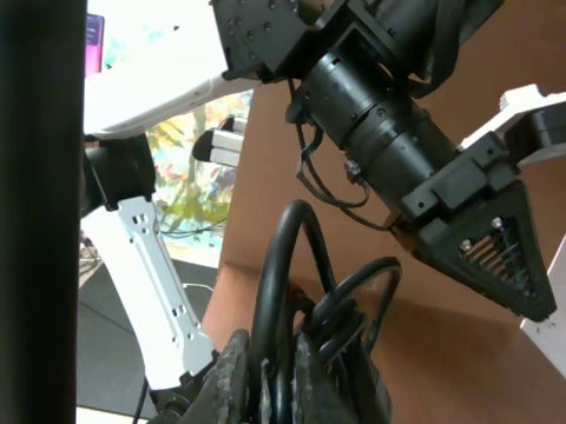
how far apart the point at (136, 240) and the point at (229, 46)
Answer in cm. Just the number.

22.3

From the camera's point of view, is the point at (350, 68) or the point at (218, 196) farther away?

point at (218, 196)

Checking: how far is the point at (447, 164) from my camera right now in cm? Just the number.

22.3

Can you tell me whether the point at (162, 198) or the point at (136, 240) is closer to the camera?

point at (136, 240)

What is the distance between the camera and the point at (518, 349) in cm? Just the number.

90.8

The point at (229, 46) — depth in cm? Just the number.

26.8

What distance separates the point at (218, 196) from the point at (518, 349) in cm? Just the number.

189.5

need distance the point at (350, 68) to the point at (447, 164)
Answer in cm. Just the number.

8.3

